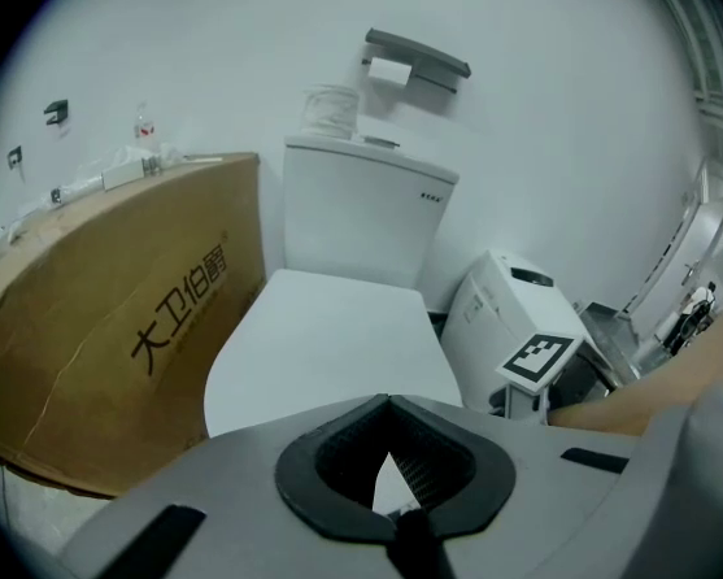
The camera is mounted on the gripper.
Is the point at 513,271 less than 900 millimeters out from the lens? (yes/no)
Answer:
yes
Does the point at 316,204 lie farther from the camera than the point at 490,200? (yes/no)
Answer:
no
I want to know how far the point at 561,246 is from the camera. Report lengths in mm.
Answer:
around 673 millimeters
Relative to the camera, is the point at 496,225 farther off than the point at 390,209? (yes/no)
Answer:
yes
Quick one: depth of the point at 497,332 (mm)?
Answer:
around 525 millimeters
